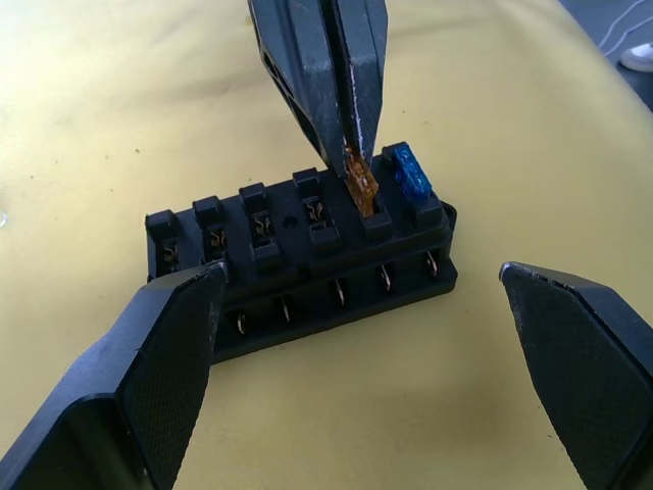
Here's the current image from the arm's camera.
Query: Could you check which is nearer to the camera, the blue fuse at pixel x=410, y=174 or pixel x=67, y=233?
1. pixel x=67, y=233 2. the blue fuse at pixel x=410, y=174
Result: 2. the blue fuse at pixel x=410, y=174
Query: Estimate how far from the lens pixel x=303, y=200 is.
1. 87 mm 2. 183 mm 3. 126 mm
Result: 3. 126 mm
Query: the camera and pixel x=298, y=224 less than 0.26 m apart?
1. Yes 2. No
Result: 1. Yes
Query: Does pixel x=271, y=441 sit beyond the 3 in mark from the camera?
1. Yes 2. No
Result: 1. Yes
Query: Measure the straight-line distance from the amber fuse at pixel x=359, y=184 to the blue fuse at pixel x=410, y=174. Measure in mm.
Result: 17 mm
